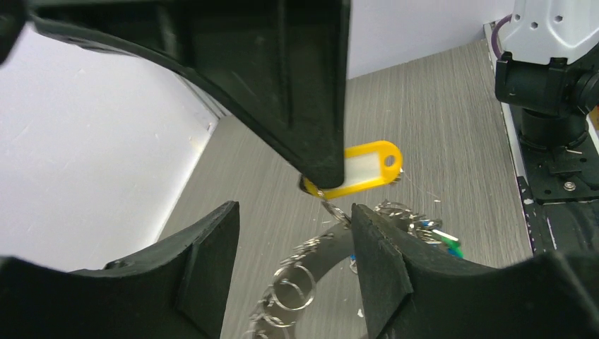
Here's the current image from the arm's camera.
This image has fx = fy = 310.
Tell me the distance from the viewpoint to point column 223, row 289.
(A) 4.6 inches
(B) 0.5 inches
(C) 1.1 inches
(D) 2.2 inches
A
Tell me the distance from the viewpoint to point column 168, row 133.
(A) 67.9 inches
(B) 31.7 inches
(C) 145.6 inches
B
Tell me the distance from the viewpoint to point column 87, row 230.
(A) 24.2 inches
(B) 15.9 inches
A
